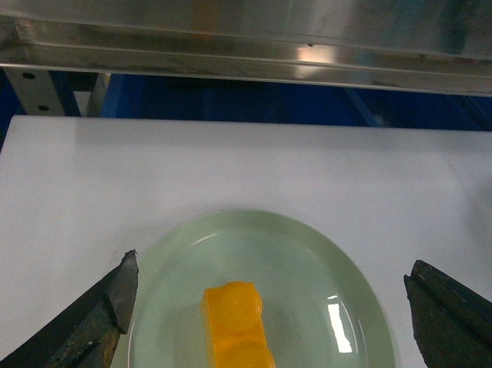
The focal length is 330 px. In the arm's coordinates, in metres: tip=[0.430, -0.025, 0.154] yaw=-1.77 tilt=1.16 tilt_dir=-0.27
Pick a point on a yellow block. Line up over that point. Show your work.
Yellow block: pixel (241, 342)
Spot straight below the gripper: (234, 343)
Offset right in the picture: about 0.003 m
Offset up in the picture: about 0.001 m
Picture right, in the arm's axes = (cos(yaw), sin(yaw)) = (cos(-1.77), sin(-1.77)) = (-0.198, -0.980)
Picture up, in the arm's axes = (-sin(yaw), cos(yaw)) = (0.980, -0.198)
Move = offset right * picture right + offset up * picture up = 0.003 * (-0.198, -0.980) + 0.001 * (0.980, -0.198) = (0.000, -0.003) m
Goal = tip + move = (0.430, -0.025) + (0.000, -0.003) = (0.430, -0.028) m
Distance to move = sqrt(0.000^2 + (-0.003)^2) = 0.003 m
Lined up before moving (within 0.02 m)? 0.003 < 0.02, so yes
